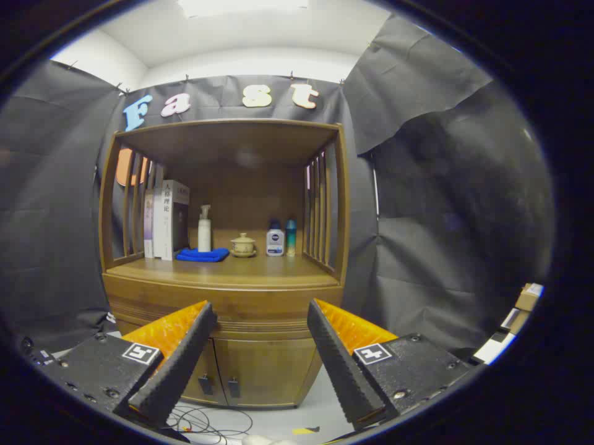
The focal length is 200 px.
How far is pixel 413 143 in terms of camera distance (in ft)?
2.571

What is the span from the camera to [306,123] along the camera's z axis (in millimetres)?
405

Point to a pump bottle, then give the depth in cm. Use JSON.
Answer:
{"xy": [205, 229], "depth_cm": 63.1}

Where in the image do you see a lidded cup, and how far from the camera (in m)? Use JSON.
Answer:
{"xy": [243, 245], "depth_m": 0.631}

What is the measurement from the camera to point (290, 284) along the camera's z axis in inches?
15.29

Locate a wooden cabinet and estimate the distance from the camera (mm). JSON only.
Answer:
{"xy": [224, 309], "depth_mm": 343}

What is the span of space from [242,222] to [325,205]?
32.5cm

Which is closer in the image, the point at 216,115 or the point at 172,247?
the point at 172,247

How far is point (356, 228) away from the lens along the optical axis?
3.417ft

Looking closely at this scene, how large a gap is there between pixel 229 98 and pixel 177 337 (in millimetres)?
1491

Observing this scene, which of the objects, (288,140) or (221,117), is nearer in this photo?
(288,140)

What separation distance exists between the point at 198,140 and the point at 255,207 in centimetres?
34.9

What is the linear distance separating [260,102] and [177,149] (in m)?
0.934

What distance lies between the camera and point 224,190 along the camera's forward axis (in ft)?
2.265

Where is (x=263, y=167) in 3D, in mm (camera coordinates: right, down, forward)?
(-119, -238, 719)

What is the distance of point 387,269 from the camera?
0.898 meters

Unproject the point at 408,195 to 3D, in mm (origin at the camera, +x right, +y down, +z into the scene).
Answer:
(557, -150, 860)

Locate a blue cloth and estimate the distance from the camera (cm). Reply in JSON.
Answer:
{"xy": [202, 256], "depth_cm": 53.3}

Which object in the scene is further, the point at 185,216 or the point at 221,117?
the point at 221,117

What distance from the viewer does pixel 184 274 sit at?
395mm

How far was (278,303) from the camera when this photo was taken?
36.6 cm
